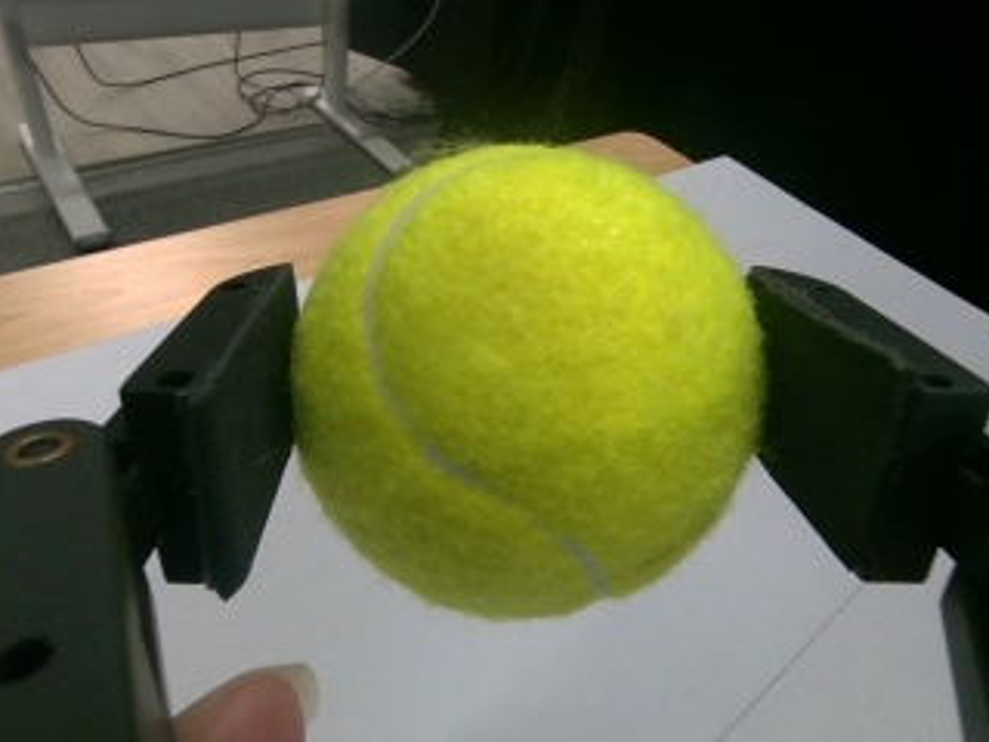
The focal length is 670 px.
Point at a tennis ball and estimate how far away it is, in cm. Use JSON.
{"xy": [526, 344], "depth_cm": 8.5}
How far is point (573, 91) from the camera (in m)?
1.528
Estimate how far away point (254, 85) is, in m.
2.118
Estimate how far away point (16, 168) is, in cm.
159.2
